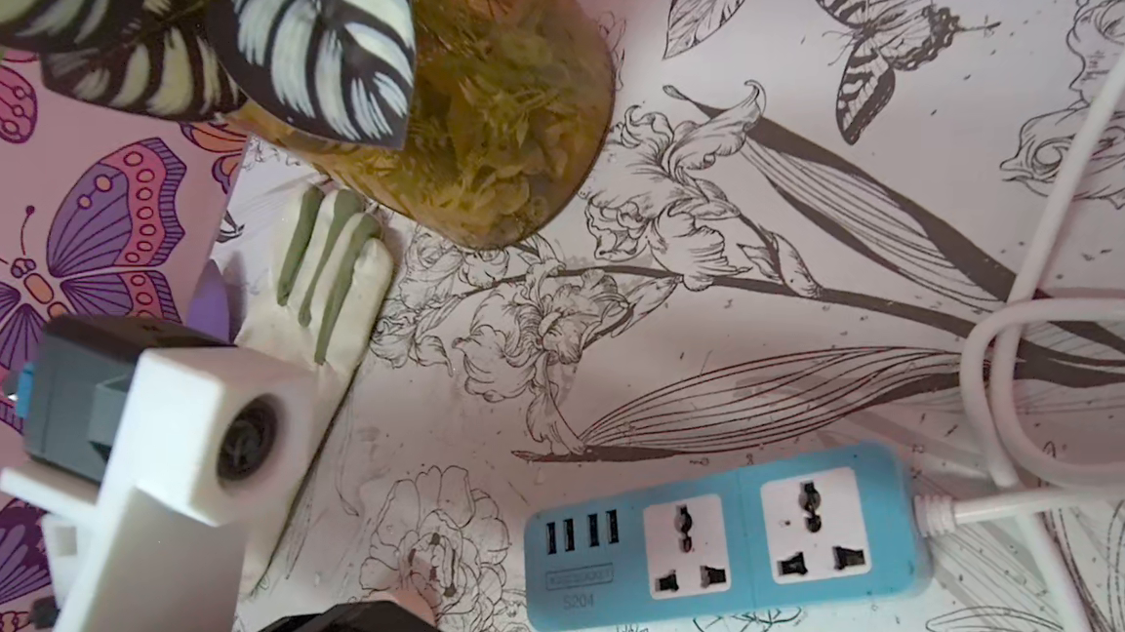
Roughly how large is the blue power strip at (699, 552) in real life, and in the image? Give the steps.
Real size ≈ 15.7 cm
Edge pixels: (526, 585), (912, 513)
Size in pixels = sqrt((912 - 526)^2 + (585 - 513)^2) = 393 px
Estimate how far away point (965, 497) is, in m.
0.23
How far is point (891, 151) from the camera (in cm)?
27.5
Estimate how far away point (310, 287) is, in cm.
45.3
